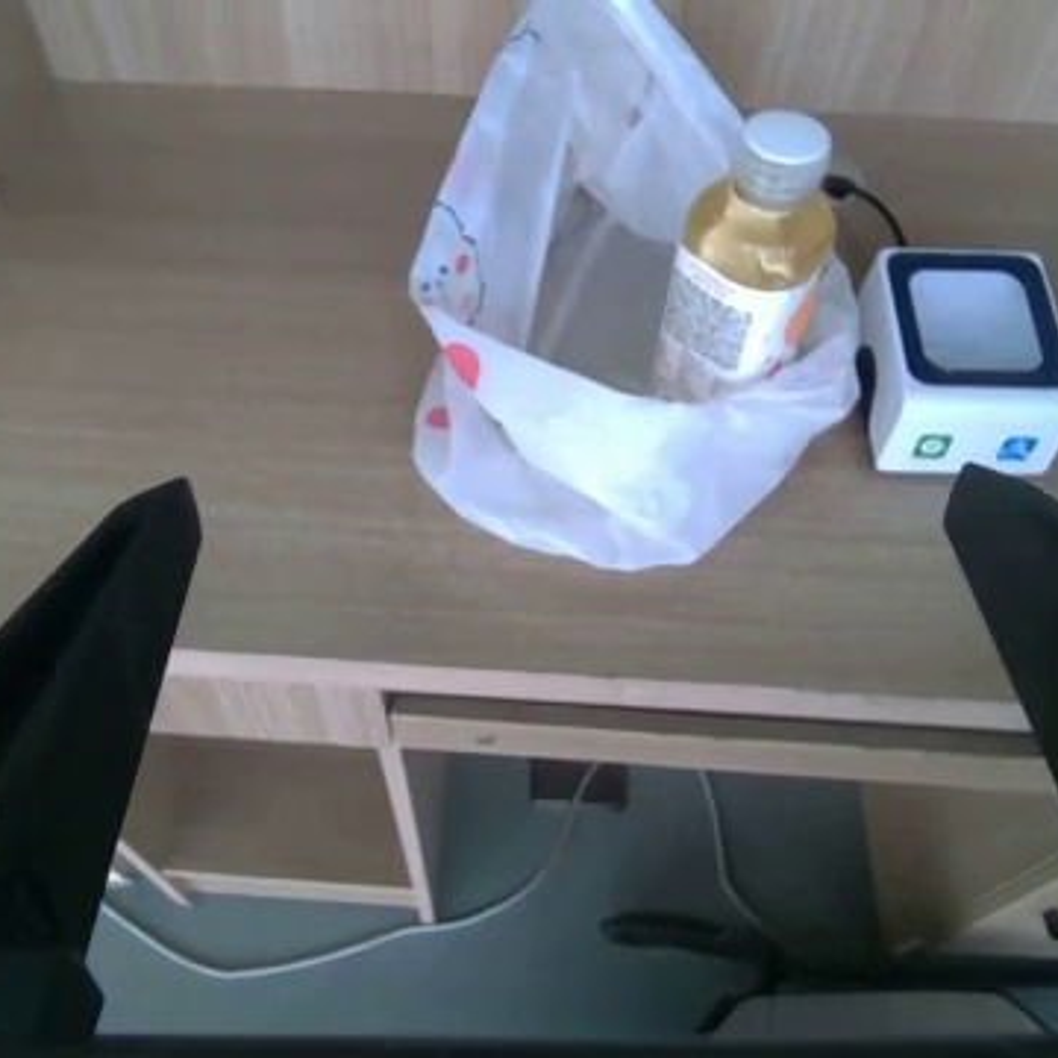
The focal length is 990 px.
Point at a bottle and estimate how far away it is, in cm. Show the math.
Pixel: (762, 230)
Edge pixels: (682, 241), (815, 280)
Span in the image = sqrt((815 - 682)**2 + (280 - 241)**2) = 139 px
Real span ~ 6.0 cm
Distance from the camera = focal length * real span / span in the image = 990 * 6.0 / 139 = 42.7 cm
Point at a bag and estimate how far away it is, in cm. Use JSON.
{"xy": [606, 474], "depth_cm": 43.5}
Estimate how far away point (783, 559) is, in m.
0.487
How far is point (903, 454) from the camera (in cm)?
50.2
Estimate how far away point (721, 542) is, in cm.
49.3
